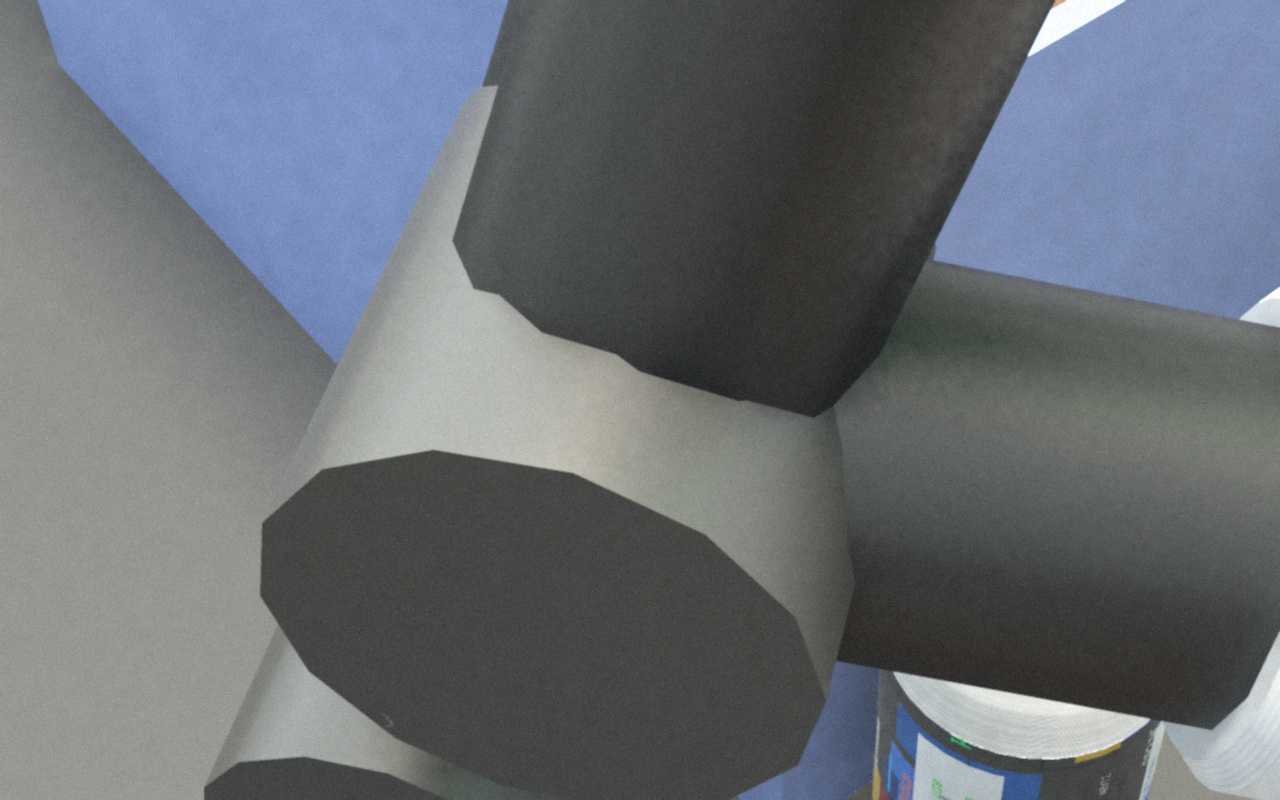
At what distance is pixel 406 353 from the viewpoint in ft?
0.676

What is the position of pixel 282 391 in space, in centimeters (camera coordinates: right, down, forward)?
(-10.8, -0.3, 63.6)

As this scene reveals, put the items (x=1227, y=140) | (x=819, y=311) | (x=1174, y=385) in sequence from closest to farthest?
(x=819, y=311), (x=1174, y=385), (x=1227, y=140)

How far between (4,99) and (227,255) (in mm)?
121

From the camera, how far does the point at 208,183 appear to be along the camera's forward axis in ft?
2.168

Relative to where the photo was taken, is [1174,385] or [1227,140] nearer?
[1174,385]

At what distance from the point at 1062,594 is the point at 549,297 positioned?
62 millimetres

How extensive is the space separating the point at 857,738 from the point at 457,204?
1.051 ft

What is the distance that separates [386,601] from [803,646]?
43 mm

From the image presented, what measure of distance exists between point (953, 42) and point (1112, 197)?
0.876 feet

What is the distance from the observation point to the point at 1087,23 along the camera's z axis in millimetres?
389

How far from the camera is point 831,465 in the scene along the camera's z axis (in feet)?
0.685

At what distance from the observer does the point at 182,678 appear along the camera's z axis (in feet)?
1.865

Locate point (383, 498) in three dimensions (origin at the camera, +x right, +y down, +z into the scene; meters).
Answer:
(-0.024, 0.009, 0.200)

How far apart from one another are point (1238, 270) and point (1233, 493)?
0.293 meters

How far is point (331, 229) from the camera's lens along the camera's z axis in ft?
1.901

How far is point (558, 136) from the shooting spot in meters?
0.191

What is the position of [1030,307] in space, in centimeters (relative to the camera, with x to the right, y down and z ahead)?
(4.1, -1.0, 22.2)

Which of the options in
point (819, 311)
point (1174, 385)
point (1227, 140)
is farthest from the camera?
point (1227, 140)

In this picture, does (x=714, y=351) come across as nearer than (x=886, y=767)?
Yes

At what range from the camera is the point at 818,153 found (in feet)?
0.595

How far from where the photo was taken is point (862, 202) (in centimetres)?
18.7
